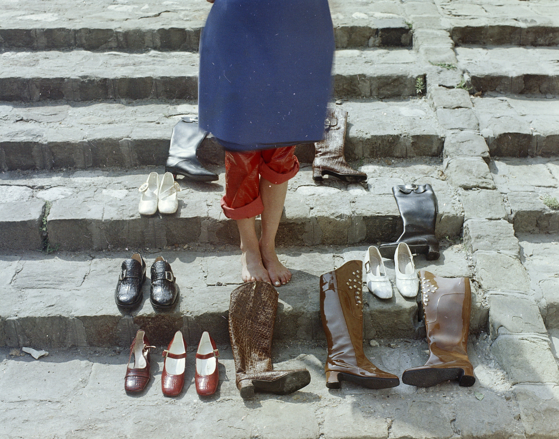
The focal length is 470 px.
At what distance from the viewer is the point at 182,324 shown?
255cm

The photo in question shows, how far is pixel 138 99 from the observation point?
3.96 m

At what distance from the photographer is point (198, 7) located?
496 cm

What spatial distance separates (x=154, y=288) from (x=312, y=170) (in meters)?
1.46

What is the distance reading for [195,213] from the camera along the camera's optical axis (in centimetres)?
298

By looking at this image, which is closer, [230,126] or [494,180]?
[230,126]

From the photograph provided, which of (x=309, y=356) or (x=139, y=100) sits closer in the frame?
(x=309, y=356)

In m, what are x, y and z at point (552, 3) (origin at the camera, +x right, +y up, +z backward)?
(3.04, 2.40, -5.23)

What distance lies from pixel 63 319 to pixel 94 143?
1.40 metres

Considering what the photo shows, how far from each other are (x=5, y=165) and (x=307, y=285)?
7.77ft

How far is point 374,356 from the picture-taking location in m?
2.53

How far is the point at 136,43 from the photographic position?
4.40 metres

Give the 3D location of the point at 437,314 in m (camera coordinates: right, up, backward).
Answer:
(0.83, -0.50, -2.47)

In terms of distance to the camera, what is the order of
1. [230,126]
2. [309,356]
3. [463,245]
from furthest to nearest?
[463,245], [309,356], [230,126]

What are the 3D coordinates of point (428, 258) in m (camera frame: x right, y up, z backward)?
(0.91, -0.24, -2.87)

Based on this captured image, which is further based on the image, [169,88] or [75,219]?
[169,88]

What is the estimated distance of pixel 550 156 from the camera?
3.67 metres

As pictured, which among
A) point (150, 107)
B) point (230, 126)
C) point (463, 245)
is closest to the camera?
point (230, 126)

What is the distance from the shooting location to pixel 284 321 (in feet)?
8.47

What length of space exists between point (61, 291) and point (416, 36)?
3768 millimetres

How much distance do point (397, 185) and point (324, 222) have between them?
1.88ft

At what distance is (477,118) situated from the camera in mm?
3693

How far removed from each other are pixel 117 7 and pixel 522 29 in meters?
4.08
